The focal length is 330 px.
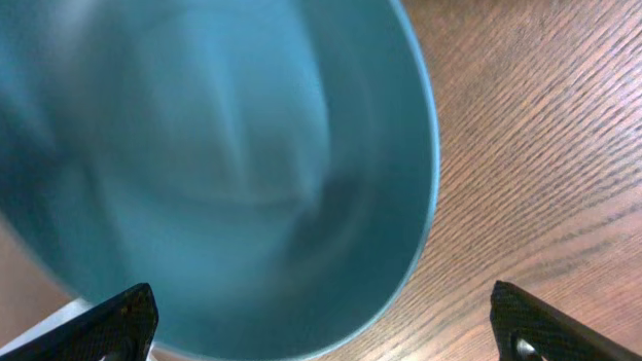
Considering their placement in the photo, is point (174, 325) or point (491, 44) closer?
point (491, 44)

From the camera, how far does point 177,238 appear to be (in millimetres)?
183

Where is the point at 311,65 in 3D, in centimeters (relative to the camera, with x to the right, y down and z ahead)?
(-0.4, -4.9, 14.1)

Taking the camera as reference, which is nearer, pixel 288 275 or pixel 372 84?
pixel 372 84

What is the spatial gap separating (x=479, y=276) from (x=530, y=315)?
94 millimetres

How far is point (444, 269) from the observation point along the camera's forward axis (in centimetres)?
16.8

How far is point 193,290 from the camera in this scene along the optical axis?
0.179 meters

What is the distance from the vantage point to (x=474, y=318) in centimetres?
17.6

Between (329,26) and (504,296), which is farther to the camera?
(329,26)

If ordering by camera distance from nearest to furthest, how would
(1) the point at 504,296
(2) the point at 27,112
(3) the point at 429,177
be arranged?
(1) the point at 504,296 → (3) the point at 429,177 → (2) the point at 27,112

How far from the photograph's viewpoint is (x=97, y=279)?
0.544 ft

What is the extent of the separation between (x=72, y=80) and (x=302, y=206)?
0.410 ft

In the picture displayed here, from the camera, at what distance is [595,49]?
118 mm

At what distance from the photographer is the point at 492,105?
0.132 meters

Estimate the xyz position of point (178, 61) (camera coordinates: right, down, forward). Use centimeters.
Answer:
(-6.6, -5.5, 15.3)

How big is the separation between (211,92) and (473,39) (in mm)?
114

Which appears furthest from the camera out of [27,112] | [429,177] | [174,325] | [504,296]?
[174,325]

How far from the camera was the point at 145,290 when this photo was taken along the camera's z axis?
0.090m

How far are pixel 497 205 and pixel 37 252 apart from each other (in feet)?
0.698

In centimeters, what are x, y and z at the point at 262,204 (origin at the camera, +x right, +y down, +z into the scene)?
(-3.1, 1.2, 17.6)

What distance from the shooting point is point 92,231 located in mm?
168

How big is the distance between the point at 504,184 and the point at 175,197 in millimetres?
163

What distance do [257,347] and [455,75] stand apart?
15.2cm
